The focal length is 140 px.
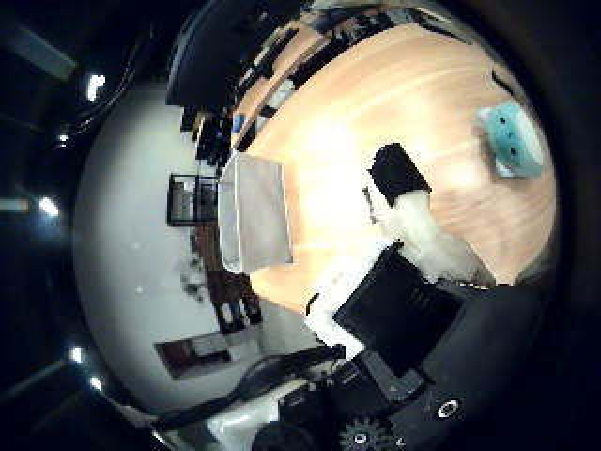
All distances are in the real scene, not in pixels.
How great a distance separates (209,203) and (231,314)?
2.10 m

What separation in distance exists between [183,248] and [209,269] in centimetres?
63.1

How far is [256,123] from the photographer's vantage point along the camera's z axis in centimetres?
236.6

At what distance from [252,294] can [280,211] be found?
252.4cm

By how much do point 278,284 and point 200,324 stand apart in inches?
103.16

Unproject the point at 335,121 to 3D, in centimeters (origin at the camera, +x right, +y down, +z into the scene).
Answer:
(8.7, -25.2, 30.2)

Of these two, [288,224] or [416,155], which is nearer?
[416,155]

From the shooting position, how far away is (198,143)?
6.359ft

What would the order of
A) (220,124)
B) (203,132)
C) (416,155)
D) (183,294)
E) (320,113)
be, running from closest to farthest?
(416,155)
(320,113)
(183,294)
(203,132)
(220,124)

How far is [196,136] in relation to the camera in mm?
2269

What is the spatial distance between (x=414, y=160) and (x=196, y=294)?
9.611ft

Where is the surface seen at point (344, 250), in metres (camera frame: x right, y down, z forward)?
(0.097, 0.063, 0.298)

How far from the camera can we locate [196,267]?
6.650 feet

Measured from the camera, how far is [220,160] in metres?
2.35

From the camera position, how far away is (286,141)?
0.45 meters

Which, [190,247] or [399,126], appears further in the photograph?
[190,247]

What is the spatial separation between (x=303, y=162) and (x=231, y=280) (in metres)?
2.48

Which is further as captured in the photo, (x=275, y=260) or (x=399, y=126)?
(x=275, y=260)

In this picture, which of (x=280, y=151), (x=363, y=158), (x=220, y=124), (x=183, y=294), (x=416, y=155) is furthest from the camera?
(x=220, y=124)

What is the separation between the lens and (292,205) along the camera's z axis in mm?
429

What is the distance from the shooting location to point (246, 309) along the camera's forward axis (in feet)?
7.60

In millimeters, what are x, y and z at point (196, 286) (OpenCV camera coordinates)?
(-1770, 1099, 1939)

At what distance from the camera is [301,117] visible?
0.39 meters
